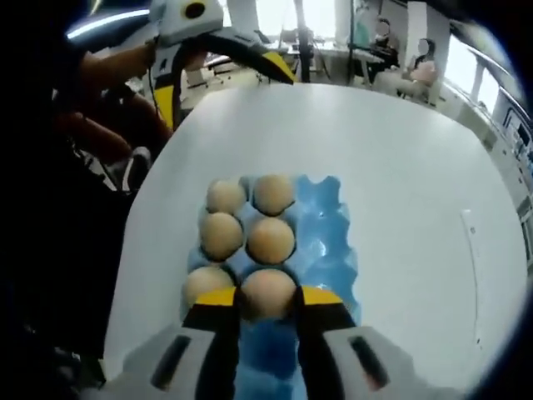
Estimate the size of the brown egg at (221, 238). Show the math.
True size: about 4.0 cm
Edge pixels: (221, 212), (221, 260)
Size in the image = 260 - 212 = 48 px
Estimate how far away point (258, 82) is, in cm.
256.8
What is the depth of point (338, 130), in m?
0.276
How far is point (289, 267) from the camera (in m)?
0.127
